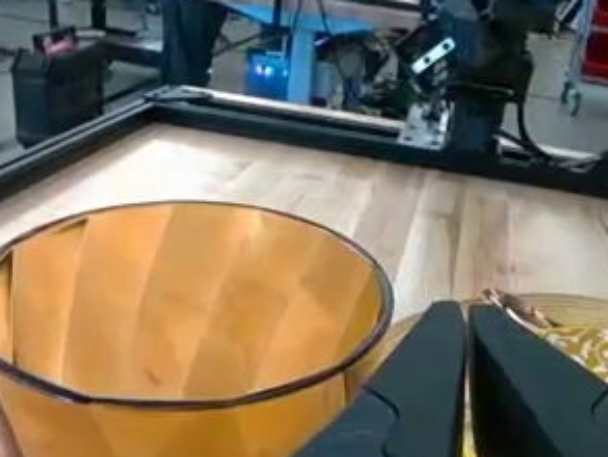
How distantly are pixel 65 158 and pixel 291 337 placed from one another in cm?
53.2

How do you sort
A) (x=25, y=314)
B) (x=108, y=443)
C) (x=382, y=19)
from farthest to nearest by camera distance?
(x=382, y=19)
(x=25, y=314)
(x=108, y=443)

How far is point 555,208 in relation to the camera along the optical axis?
656 mm

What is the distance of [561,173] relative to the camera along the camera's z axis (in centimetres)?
71.0

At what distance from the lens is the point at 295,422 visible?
4.74 inches

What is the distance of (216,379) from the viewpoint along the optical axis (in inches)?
7.36

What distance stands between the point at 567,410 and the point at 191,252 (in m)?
0.136

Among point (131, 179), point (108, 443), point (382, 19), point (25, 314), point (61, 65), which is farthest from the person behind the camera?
point (61, 65)

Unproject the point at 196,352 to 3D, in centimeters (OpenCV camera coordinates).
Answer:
(-2.8, 3.3, 18.9)

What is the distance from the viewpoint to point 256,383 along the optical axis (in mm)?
183

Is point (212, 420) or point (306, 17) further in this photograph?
point (306, 17)

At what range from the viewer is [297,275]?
18.5 cm

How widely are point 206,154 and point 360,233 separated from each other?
232mm

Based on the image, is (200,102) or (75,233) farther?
(200,102)

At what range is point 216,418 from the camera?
11.2 centimetres

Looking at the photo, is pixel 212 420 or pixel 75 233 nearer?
pixel 212 420

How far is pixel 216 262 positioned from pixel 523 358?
121mm

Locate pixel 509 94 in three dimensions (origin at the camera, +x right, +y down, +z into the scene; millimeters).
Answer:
(215, -140, 679)

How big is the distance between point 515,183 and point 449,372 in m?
0.683

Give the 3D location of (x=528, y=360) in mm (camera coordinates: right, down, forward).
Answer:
(28, 16, 80)

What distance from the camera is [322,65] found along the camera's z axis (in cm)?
272.6

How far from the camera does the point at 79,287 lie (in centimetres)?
17.6

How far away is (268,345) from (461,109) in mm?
582
